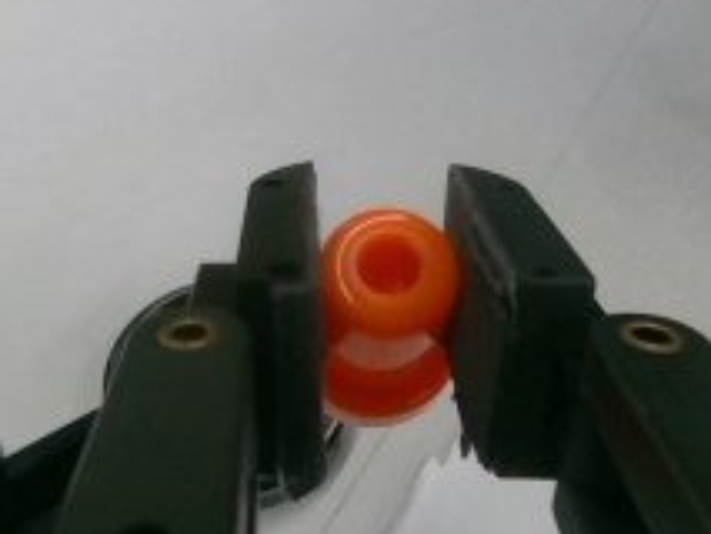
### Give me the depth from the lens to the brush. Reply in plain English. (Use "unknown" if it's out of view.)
unknown

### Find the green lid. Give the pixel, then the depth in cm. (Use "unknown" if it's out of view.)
unknown

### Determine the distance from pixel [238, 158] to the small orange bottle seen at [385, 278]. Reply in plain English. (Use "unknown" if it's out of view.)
Pixel [238, 158] and the small orange bottle seen at [385, 278] sit about 17.7 centimetres from each other.

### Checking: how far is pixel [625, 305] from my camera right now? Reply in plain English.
From where the picture was taken, pixel [625, 305] is about 25.1 centimetres away.

